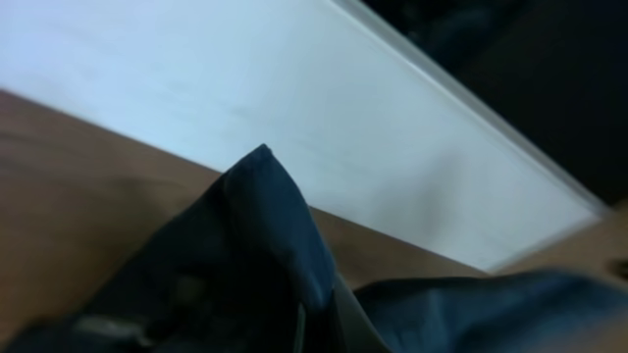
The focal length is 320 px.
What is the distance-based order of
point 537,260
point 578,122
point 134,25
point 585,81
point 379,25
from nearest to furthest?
point 134,25
point 379,25
point 585,81
point 578,122
point 537,260

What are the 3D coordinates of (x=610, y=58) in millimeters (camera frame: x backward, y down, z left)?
(-595, -224, -554)

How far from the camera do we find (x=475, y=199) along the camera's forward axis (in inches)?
30.04

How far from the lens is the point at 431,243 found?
2.922 ft

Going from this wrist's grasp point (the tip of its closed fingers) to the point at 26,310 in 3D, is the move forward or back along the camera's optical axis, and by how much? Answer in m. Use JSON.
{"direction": "forward", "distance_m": 0.230}

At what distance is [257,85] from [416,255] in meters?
0.626

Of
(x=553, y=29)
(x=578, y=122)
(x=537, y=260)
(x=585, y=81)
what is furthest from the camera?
(x=537, y=260)

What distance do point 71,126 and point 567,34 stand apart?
0.840 meters

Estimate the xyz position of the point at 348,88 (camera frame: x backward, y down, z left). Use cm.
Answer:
(-51.6, -14.3, -5.2)

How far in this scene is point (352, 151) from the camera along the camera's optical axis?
0.613 m

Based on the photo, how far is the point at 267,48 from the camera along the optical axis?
45.6cm

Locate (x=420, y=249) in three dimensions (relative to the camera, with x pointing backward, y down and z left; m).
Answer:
(-0.896, 0.204, -0.292)

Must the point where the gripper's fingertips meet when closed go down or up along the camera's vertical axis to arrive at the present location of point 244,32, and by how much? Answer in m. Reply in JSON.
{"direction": "up", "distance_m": 0.233}

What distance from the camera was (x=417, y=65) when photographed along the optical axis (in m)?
0.506

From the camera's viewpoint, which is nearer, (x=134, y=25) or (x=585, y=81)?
(x=134, y=25)

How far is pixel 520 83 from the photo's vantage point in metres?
0.614

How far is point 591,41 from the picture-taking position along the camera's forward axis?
1.865 ft

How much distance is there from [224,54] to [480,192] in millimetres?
630

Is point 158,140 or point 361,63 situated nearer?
point 361,63

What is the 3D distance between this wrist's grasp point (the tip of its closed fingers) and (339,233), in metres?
0.632

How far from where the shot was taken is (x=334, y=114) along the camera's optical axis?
1.796ft

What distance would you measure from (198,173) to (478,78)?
0.548m

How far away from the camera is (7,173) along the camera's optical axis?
0.392 m

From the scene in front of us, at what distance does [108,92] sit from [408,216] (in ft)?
2.173

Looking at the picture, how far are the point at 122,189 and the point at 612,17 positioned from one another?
0.851m

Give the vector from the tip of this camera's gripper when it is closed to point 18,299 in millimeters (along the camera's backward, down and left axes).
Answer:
(-232, 93, 308)

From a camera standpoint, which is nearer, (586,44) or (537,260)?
(586,44)
